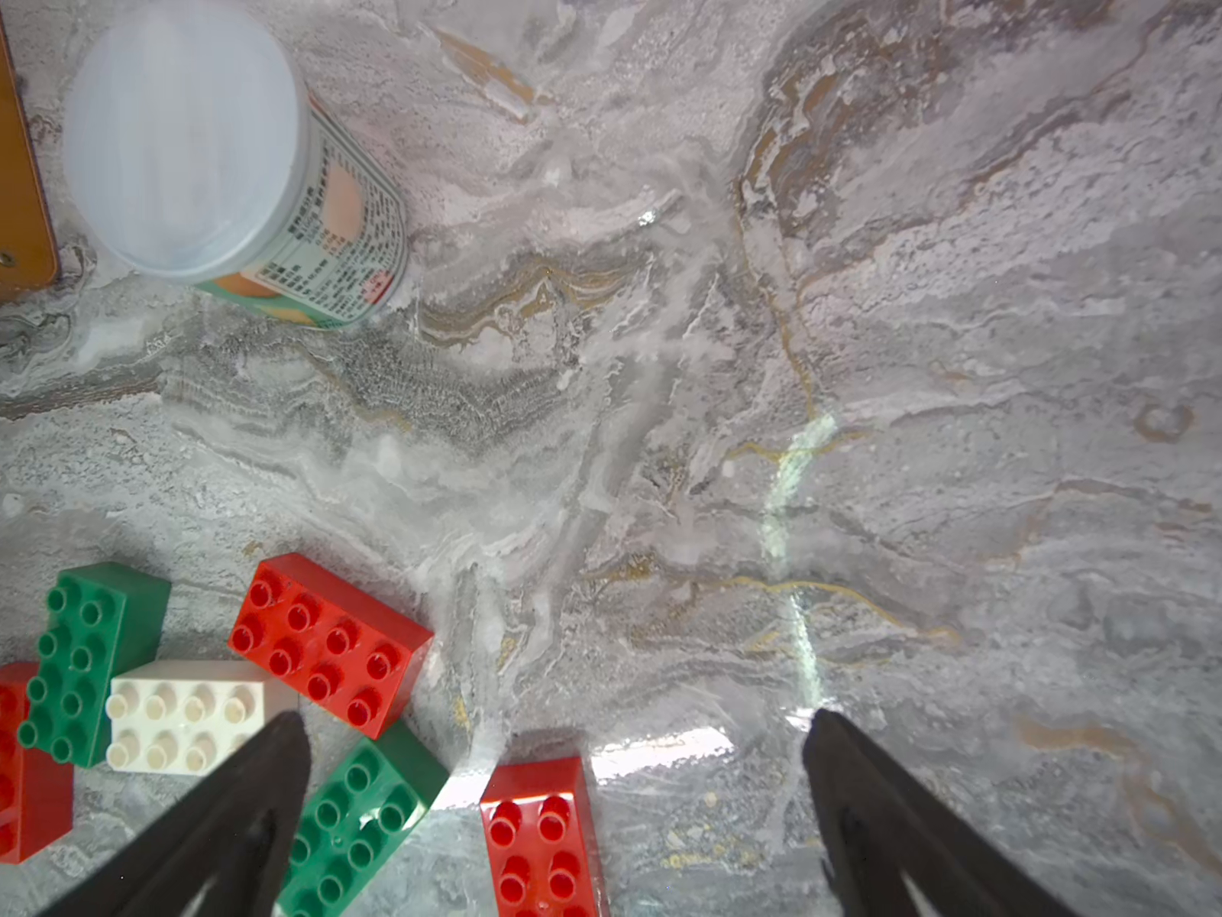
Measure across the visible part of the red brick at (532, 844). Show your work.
Actual size ~ 3.4 cm
Edges: (487, 852), (594, 835)
Size in the image = sqrt((594 - 487)**2 + (852 - 835)**2) = 108 px
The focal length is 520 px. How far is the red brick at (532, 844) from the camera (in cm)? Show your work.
Depth = focal length * actual size / size in the image = 520 * 3.4 / 108 = 16.4 cm
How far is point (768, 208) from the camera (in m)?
0.174
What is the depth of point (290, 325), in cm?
20.4
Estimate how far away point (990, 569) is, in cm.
16.0
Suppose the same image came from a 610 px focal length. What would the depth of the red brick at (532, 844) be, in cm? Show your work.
Depth = focal length * actual size / size in the image = 610 * 3.4 / 108 = 19.2 cm
